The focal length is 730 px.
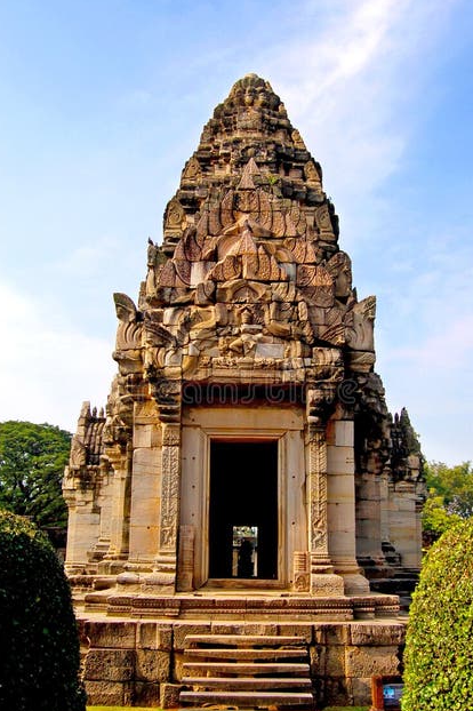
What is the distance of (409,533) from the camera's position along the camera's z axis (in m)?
17.7

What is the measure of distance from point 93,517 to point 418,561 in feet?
33.3

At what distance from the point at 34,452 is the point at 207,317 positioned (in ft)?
111

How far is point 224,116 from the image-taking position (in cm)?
1726

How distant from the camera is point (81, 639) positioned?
8.96 m

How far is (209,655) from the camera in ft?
28.7

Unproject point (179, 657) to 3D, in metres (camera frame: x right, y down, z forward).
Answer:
(-0.70, 3.72, 8.87)

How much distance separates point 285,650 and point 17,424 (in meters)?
38.1

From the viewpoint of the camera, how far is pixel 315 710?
27.0 ft

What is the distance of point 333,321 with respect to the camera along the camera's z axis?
11127 mm

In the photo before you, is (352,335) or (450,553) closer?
(450,553)

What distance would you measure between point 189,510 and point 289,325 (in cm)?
310

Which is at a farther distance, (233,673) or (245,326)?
(245,326)

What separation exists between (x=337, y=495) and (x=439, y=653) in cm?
689

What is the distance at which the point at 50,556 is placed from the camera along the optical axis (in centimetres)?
424

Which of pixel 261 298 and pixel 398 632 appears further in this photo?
pixel 261 298

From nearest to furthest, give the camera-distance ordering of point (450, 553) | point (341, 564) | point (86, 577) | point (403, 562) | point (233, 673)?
1. point (450, 553)
2. point (233, 673)
3. point (341, 564)
4. point (86, 577)
5. point (403, 562)

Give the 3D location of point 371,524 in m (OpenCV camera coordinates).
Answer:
(2.49, 3.10, 13.32)

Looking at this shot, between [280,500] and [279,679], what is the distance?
115 inches

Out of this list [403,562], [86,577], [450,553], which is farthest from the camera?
[403,562]

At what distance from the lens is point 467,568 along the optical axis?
390 centimetres

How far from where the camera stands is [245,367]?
35.1 ft

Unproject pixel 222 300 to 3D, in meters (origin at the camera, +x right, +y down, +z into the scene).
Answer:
(-0.22, -0.84, 11.17)
